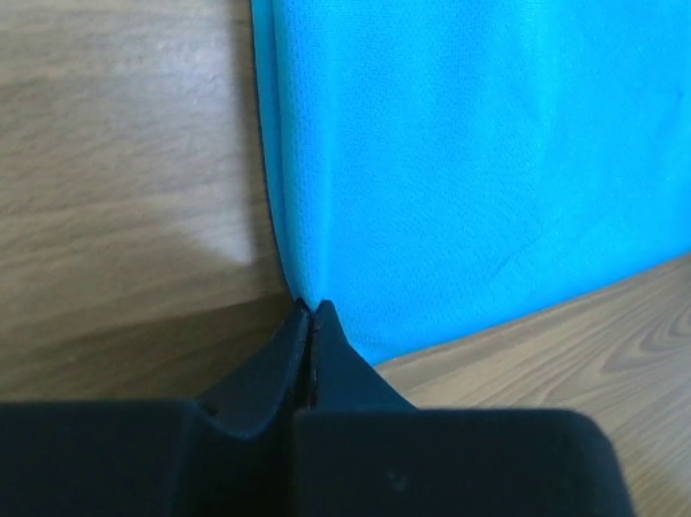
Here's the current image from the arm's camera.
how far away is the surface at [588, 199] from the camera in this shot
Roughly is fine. About 20 cm.
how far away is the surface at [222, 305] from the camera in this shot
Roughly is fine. About 14 cm.
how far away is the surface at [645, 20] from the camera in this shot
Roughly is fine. About 20 cm.
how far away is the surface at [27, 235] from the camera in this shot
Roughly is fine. About 11 cm.
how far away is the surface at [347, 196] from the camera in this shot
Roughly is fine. About 14 cm.
